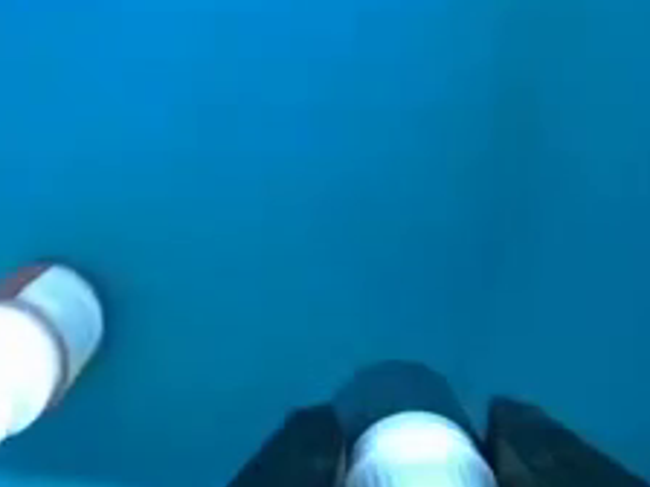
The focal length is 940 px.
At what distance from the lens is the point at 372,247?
15.2 cm

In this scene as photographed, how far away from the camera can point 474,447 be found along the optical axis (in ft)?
0.31

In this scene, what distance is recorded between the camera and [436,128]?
14.7 cm

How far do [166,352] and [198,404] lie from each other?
0.01 meters

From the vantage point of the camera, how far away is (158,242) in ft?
0.50

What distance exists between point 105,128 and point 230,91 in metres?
0.02

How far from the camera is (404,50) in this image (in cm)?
14.5

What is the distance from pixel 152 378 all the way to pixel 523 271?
0.210 ft

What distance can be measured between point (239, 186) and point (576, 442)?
0.07m

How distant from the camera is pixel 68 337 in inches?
5.44

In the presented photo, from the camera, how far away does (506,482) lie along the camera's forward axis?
88mm

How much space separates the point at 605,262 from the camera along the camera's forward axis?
0.15 m

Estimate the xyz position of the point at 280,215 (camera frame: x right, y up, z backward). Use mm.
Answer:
(-7, 4, -151)

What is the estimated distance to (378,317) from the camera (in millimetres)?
154

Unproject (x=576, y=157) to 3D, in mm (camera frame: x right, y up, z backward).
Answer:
(39, 13, -148)

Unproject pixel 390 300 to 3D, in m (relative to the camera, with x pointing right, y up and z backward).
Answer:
(0.011, -0.009, -0.153)

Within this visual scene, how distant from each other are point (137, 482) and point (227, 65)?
0.07 metres

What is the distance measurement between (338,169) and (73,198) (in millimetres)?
43
